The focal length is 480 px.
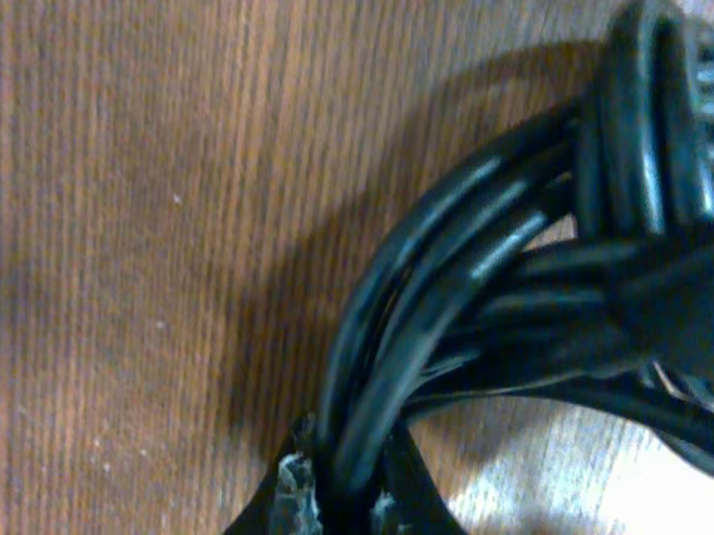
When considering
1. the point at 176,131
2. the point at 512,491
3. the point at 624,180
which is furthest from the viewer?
the point at 512,491

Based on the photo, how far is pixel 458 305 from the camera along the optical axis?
0.235 feet

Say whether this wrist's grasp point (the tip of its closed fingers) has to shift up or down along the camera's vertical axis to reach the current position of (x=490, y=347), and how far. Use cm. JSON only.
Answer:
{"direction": "up", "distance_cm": 2.1}

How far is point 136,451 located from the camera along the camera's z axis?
0.324 feet

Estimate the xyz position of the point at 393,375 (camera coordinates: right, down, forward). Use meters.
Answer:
(0.005, 0.016, 0.071)

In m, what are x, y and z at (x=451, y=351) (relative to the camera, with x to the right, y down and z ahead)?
(0.015, 0.014, 0.079)

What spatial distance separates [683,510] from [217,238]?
0.416 ft

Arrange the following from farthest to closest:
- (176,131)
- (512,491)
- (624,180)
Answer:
(512,491)
(176,131)
(624,180)

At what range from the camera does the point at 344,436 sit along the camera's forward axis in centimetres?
7.1

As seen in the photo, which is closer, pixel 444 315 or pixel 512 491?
pixel 444 315

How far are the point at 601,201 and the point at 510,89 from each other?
1.33 inches

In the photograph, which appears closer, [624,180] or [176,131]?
[624,180]

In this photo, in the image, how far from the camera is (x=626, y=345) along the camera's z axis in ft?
0.21

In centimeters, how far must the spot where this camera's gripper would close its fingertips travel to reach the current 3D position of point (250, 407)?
2.2

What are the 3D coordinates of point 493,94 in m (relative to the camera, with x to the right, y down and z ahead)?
(0.026, -0.033, 0.091)

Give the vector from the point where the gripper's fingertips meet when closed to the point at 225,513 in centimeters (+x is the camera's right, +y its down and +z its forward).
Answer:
(-2.8, 1.9, 0.9)

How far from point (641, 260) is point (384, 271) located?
0.118ft

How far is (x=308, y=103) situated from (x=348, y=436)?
0.06m

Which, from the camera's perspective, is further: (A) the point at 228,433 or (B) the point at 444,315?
(A) the point at 228,433

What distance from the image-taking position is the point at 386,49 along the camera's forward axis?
0.288 ft

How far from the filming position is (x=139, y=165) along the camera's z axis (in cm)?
8.8

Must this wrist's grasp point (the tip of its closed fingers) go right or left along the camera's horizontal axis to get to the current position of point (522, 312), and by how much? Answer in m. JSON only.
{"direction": "right", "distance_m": 0.025}

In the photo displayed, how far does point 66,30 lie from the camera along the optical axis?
0.08 metres

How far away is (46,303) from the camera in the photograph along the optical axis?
91 mm

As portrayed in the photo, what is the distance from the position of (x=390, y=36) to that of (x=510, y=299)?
0.05m

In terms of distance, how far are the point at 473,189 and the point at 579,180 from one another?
0.051 ft

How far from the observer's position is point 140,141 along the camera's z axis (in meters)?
0.09
